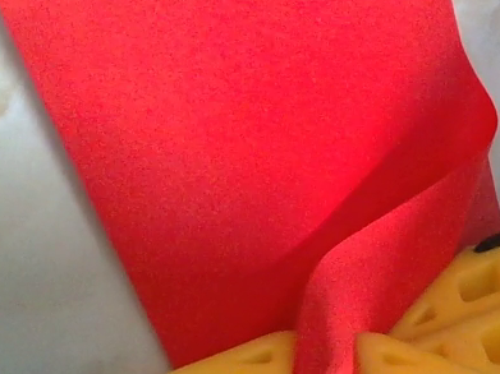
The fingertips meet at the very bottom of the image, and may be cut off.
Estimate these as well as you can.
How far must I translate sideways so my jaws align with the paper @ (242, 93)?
left: 0.015 m
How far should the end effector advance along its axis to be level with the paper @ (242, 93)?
0.017 m
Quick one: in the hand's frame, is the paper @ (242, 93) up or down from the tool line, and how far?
up: 0.046 m
